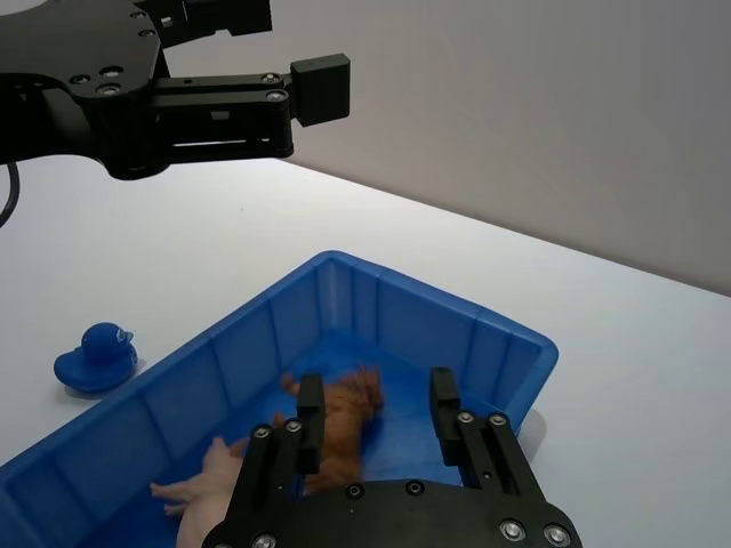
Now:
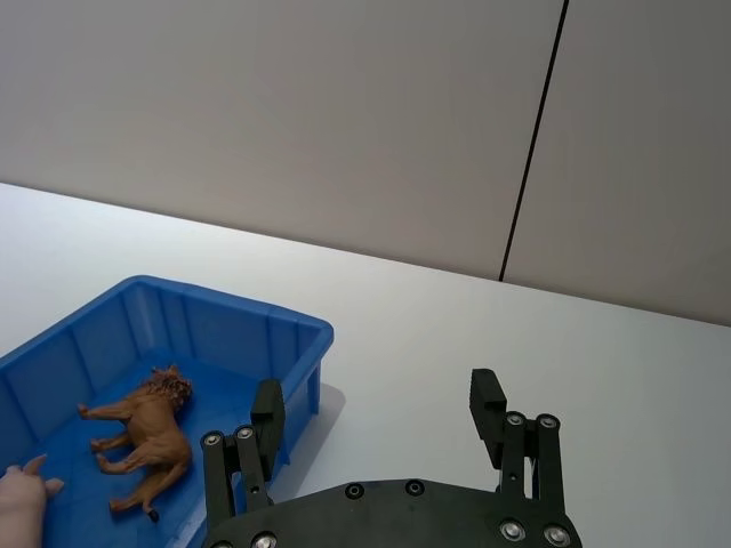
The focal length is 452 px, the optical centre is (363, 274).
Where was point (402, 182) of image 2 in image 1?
[630, 165]
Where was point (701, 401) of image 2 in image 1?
out of view
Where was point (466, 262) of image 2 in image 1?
[698, 272]
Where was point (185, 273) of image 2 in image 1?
[364, 245]
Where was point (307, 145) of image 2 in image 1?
[514, 114]
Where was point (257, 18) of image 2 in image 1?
out of view
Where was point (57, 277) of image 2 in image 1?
[245, 235]
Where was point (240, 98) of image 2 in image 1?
[443, 57]
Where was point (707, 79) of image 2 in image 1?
out of view
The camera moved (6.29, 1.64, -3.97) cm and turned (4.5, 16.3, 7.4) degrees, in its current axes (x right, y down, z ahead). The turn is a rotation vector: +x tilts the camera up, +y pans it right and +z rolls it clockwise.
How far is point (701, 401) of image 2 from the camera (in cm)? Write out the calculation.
Same point in image 1: out of view, so can't triangulate
Estimated depth ~ 36.8 cm
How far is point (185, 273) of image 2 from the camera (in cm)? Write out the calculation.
Same point in image 1: (364, 245)
Lens distortion: small
Without the rotation = (364, 245) rotated by (-4.5, -16.3, -7.4) degrees = (231, 289)
Shift in x = 231 - 185 = 46 px
Pixels from centre = 231 - 363 = -132 px
Depth = (focal length * move right - pixels from centre * move ahead) / shift = (452 * 6.29 - (-132) * (-3.97)) / 46 = (2843.08 - 524.04) / 46 = 2319.04 / 46 = 50.4 cm
